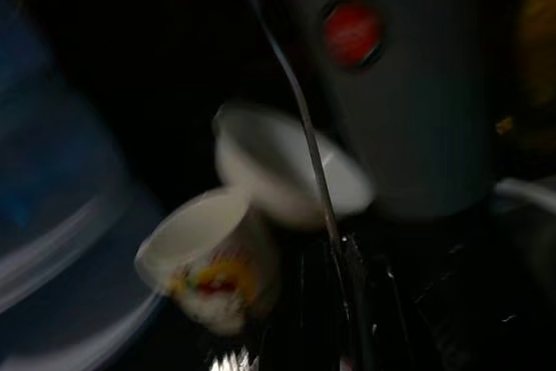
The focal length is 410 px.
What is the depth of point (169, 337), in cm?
34.3
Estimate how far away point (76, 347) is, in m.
0.349
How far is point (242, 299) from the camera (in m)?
0.312
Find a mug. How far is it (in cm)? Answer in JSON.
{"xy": [209, 257], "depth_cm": 28.7}
